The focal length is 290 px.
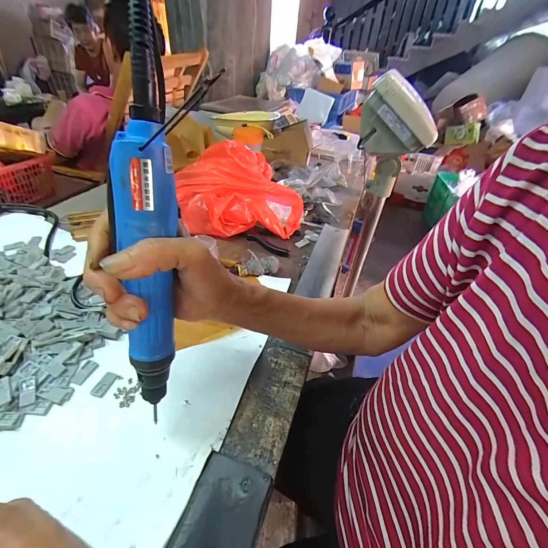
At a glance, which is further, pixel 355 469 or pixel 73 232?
pixel 73 232

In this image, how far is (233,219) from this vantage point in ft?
1.803

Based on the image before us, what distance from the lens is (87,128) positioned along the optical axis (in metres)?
1.196

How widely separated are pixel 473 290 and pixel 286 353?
223 mm

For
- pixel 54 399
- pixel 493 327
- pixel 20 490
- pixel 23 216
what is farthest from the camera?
pixel 23 216

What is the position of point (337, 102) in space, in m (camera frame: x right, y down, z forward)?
(0.286, -0.772, 1.313)

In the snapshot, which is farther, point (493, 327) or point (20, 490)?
point (20, 490)

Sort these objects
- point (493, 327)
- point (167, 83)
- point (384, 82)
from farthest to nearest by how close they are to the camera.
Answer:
point (167, 83) > point (384, 82) > point (493, 327)

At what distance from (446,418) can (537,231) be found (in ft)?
0.458

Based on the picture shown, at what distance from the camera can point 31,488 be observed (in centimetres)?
24.8

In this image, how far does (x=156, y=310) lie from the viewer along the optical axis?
8.17 inches

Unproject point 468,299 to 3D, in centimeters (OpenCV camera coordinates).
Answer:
(13.8, 1.8, 20.7)

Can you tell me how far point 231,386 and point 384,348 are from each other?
179 mm

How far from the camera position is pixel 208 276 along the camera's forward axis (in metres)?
0.211

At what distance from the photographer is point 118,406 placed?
0.303 metres

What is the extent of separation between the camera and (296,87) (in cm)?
132.1

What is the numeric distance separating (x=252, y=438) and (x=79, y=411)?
0.586ft

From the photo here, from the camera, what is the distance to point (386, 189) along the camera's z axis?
2.419 feet

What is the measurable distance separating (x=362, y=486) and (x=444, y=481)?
3.98 inches

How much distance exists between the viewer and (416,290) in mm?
267

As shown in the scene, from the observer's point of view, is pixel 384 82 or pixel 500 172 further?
pixel 384 82

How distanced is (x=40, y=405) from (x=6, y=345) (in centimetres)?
8.5

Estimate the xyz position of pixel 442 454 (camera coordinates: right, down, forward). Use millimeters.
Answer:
(121, 129, 209)
